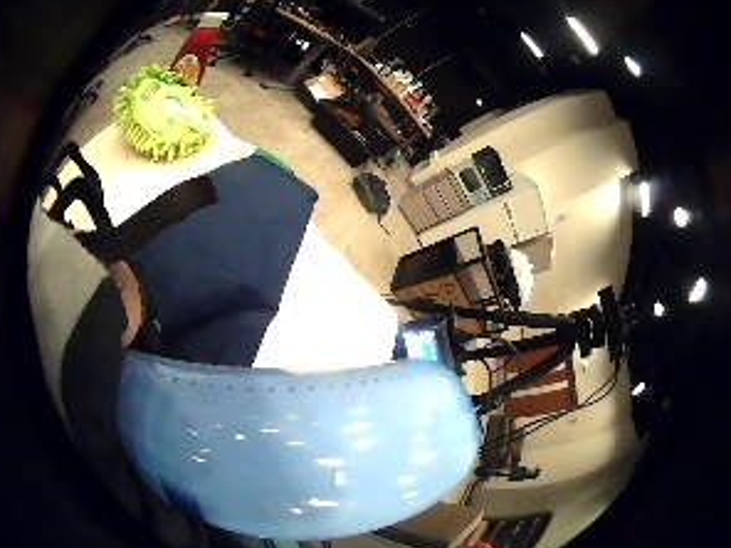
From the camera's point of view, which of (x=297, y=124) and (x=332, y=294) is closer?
(x=332, y=294)

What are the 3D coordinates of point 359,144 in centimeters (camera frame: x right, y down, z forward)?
(-4.8, -104.5, 130.7)

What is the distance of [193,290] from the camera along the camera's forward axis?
10.8cm

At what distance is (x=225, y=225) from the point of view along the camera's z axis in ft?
0.460

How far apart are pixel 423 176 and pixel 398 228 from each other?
913 mm

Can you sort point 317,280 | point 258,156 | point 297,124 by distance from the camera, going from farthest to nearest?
1. point 297,124
2. point 317,280
3. point 258,156

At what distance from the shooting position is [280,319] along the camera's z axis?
0.681 ft

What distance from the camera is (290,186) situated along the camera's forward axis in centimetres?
21.4

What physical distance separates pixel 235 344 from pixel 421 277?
3.734ft

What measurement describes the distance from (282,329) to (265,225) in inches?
4.75

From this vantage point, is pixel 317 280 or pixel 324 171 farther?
pixel 324 171

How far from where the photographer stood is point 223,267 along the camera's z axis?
13.2 cm

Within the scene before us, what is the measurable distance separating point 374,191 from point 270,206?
4.767ft

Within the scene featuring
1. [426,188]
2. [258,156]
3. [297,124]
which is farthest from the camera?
[426,188]

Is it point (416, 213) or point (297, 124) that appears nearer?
point (297, 124)

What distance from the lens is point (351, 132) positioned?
1249mm

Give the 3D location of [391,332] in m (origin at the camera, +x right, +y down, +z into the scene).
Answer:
(0.050, 0.113, 0.350)

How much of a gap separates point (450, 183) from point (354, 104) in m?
1.113

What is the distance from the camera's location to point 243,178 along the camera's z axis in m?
0.161

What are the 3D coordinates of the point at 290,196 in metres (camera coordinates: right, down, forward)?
(-0.094, -0.097, 0.211)

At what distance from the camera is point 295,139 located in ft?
3.543

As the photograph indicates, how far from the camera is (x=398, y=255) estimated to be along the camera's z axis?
1.580 metres

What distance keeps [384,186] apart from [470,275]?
1.081 m
